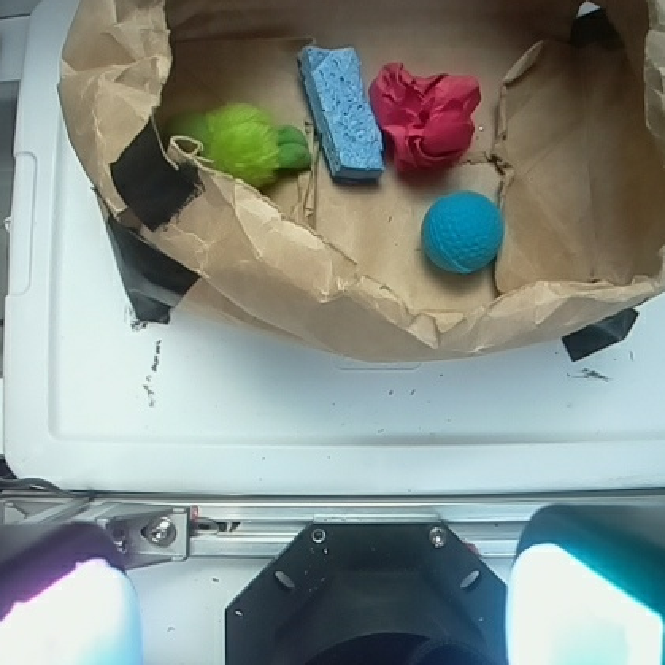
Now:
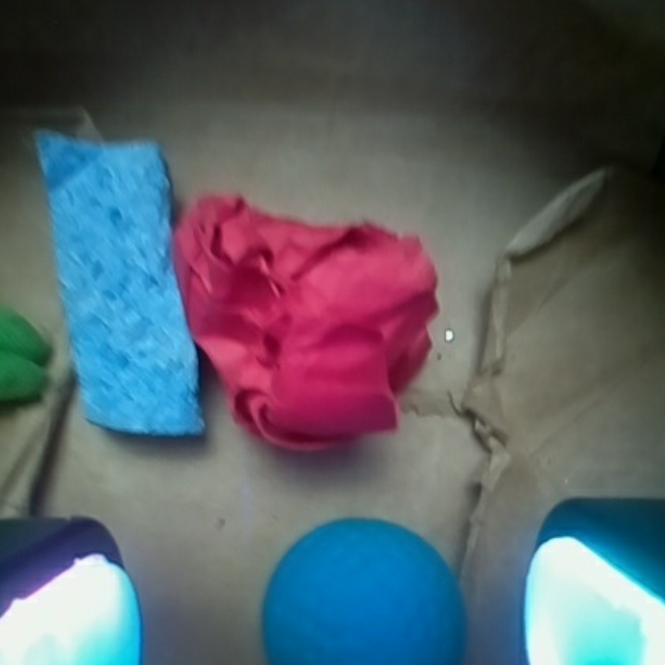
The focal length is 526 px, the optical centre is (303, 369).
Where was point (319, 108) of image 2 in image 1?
[409, 26]
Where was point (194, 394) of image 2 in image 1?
[381, 152]
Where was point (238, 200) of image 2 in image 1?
[401, 64]
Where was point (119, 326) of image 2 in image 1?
[349, 125]
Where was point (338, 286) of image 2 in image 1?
[449, 88]
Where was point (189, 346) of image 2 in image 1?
[378, 132]
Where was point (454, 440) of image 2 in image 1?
[488, 173]
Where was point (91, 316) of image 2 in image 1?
[337, 122]
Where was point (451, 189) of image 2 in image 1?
[475, 59]
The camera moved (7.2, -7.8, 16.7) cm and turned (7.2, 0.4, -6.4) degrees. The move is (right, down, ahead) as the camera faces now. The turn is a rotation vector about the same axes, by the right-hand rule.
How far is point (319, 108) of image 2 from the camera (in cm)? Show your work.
Same point in image 1: (409, 26)
Lens distortion: too large to triangulate
Depth by eye ≈ 14.1 cm
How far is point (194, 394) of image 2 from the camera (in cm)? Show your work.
Same point in image 1: (381, 152)
Lens distortion: small
With the camera's turn undone = (381, 152) rotated by (-7.2, -0.4, 6.4) degrees = (393, 235)
Parallax in x = 393 − 194 = 199 px
Pixels from centre = 393 − 303 = 90 px
Depth = (focal length × move right − pixels from centre × move ahead) / parallax = (526 × 7.2 − 90 × 16.7) / 199 = (3787.2 − 1503) / 199 = 2284.2 / 199 = 11.5 cm
